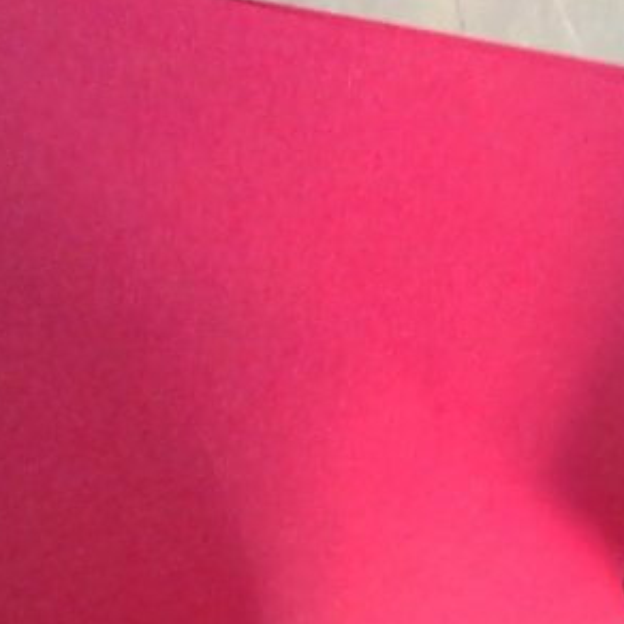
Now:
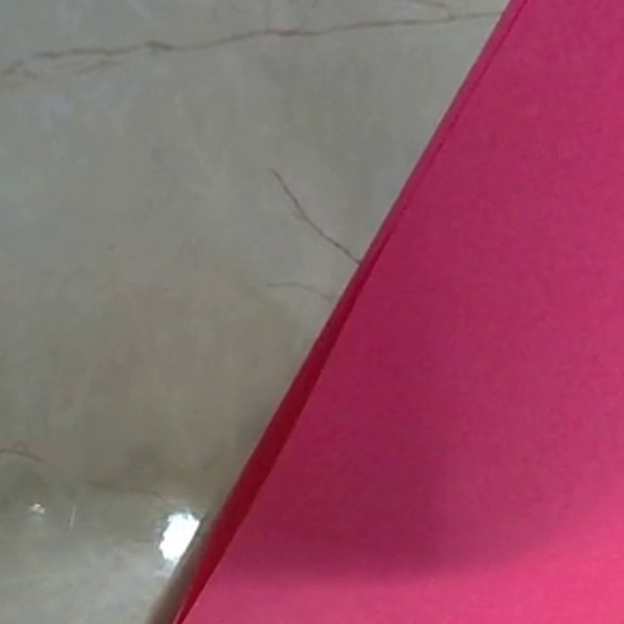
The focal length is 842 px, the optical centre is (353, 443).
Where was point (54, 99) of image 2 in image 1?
out of view
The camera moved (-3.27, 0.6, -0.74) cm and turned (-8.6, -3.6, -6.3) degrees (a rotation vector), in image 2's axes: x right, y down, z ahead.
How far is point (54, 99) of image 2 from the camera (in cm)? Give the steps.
Same point in image 1: out of view, so can't triangulate
Depth by eye ≈ 6.3 cm
